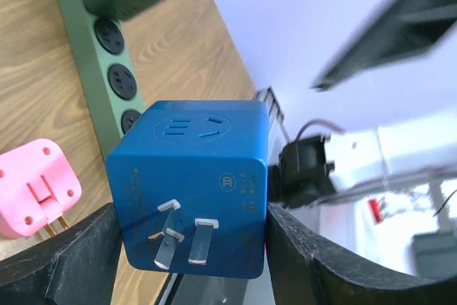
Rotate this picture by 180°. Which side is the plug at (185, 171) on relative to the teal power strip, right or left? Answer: left
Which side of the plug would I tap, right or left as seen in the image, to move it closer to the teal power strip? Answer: right
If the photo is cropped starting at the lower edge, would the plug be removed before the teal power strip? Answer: yes
